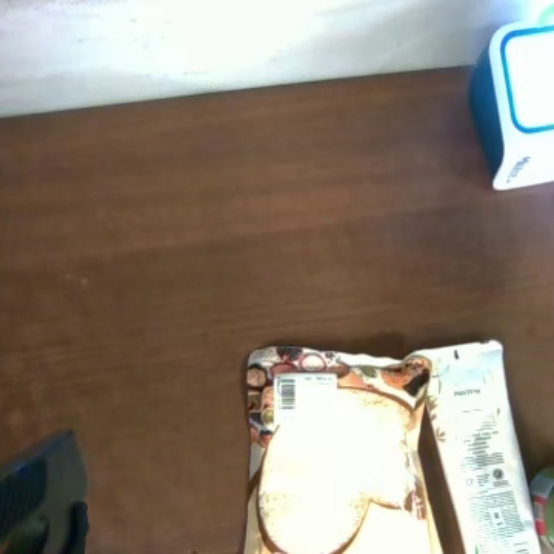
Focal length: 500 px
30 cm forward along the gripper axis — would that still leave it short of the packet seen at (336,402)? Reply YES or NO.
NO
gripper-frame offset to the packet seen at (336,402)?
left: 0.1 cm, down: 18.8 cm, forward: 23.9 cm
